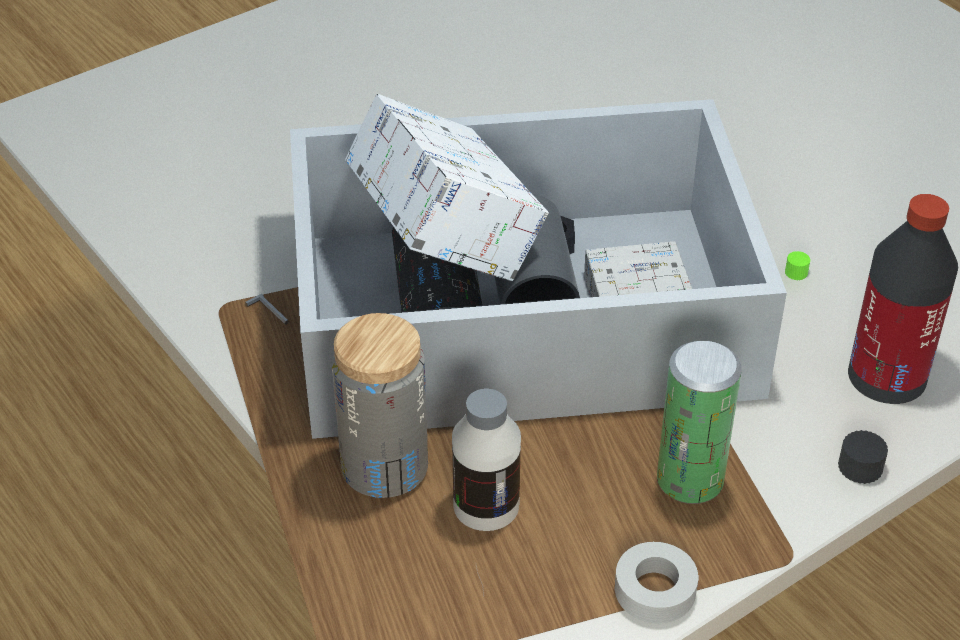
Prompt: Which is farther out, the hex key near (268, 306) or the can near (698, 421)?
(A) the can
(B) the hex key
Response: B

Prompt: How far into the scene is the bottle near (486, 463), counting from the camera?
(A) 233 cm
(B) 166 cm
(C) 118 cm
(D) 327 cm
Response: C

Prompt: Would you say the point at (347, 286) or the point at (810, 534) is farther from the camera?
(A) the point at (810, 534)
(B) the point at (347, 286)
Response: B

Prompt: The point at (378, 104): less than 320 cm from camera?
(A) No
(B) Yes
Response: B

